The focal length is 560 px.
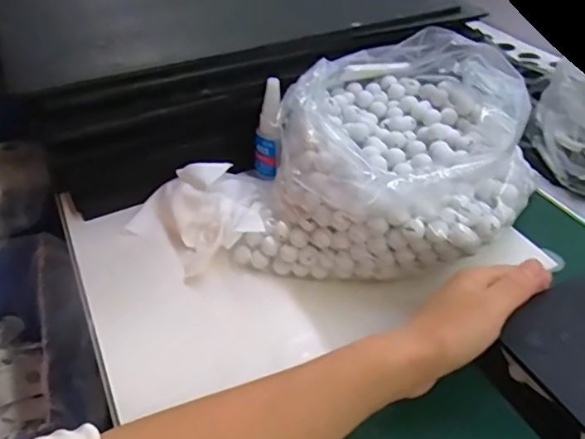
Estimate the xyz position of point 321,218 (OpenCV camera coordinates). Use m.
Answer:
(0.023, -0.001, 0.455)

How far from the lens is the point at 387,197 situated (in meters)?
0.394

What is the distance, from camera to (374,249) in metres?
0.438

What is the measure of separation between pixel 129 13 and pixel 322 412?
52.3 cm

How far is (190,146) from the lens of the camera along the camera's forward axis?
571 mm

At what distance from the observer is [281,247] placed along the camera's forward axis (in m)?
0.477

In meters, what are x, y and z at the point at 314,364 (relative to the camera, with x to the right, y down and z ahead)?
(0.013, 0.087, 0.340)

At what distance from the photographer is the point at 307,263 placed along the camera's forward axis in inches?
18.52

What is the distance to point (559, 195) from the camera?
0.583 m

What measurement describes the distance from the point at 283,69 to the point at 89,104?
0.632ft

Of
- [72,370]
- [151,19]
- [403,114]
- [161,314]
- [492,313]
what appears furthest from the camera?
[72,370]

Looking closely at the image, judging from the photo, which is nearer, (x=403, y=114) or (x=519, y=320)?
(x=519, y=320)

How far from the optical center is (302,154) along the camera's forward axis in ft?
1.532

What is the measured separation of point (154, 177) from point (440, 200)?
0.965ft

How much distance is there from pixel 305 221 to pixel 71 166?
23.0 cm

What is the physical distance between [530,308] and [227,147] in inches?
12.97

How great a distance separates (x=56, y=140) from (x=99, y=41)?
6.04 inches

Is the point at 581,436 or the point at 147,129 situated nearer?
the point at 581,436

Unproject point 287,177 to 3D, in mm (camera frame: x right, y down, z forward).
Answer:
(-4, -35, 473)

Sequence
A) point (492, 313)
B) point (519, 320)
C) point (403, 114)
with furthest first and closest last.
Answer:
point (403, 114), point (519, 320), point (492, 313)

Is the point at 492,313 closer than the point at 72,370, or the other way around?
the point at 492,313

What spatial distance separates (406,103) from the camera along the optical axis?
1.783ft

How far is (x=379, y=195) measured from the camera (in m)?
0.394
